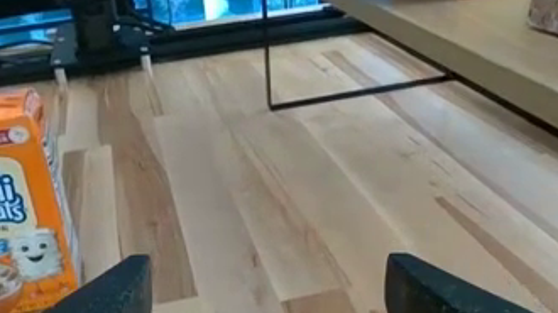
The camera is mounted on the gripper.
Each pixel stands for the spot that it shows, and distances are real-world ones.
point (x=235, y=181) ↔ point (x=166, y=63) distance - 32.6 centimetres
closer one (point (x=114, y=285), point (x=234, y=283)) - Point (x=114, y=285)
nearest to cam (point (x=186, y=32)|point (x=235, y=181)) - Point (x=235, y=181)
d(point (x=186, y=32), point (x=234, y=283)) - 50.1 centimetres
